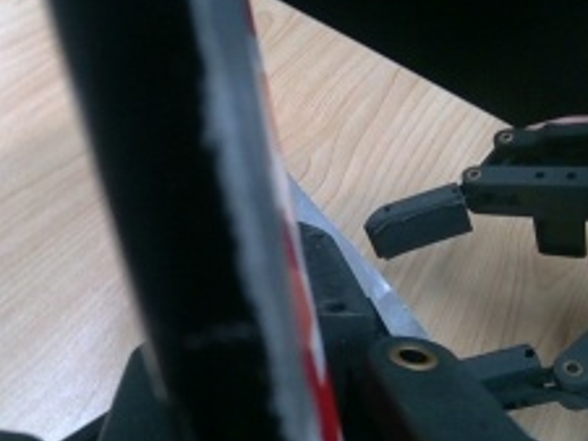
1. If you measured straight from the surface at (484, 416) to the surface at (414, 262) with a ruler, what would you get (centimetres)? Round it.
23cm
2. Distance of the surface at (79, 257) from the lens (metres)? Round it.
0.23m
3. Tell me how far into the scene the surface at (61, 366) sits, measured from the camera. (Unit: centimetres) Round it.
19cm
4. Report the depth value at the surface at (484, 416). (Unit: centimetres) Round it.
6cm
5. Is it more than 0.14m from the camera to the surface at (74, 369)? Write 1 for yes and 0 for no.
1
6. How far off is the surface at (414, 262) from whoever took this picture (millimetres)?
287mm
